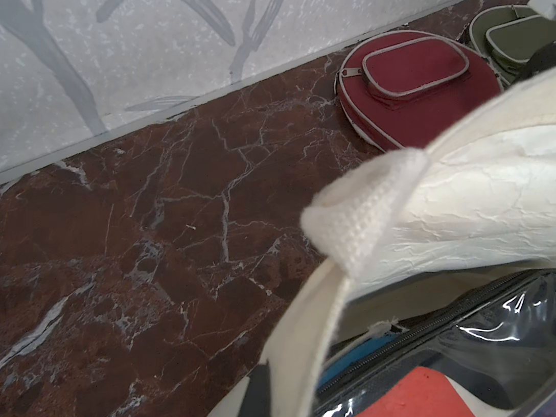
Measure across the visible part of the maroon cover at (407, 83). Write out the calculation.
Physical span ≈ 18.8 cm
Endpoints: (352, 124), (461, 45)
Span in the image = √((461 - 352)² + (124 - 45)²) = 135 px
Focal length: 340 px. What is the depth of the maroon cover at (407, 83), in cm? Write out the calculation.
Distance from the camera = focal length × physical span / span in the image = 340 × 18.8 / 135 = 47.3 cm
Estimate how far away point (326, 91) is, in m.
0.491
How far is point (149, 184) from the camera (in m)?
0.414
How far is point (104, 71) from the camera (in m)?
0.414
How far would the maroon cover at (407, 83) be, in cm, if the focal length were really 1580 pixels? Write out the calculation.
Distance from the camera = focal length × physical span / span in the image = 1580 × 18.8 / 135 = 220.0 cm
